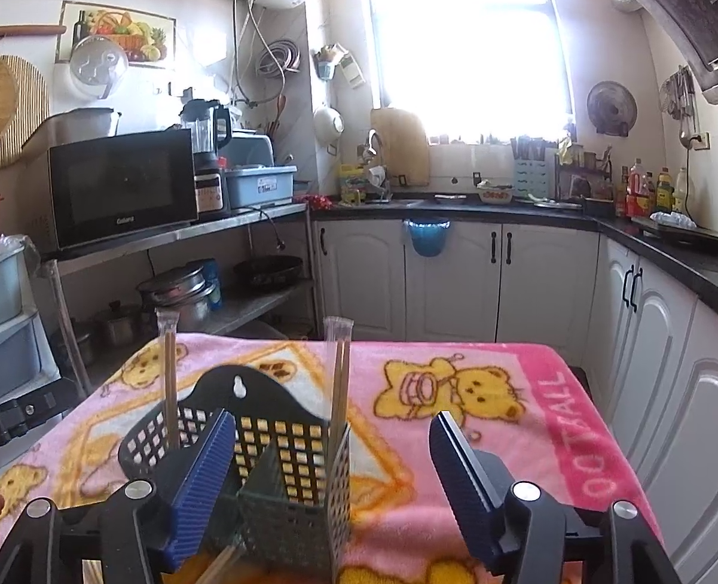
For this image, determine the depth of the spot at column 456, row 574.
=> 226 mm
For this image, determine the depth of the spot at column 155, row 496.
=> 66 mm
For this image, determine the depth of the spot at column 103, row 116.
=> 697 mm
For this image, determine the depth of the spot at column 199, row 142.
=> 1104 mm
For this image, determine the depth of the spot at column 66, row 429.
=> 400 mm
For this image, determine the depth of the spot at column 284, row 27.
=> 1638 mm
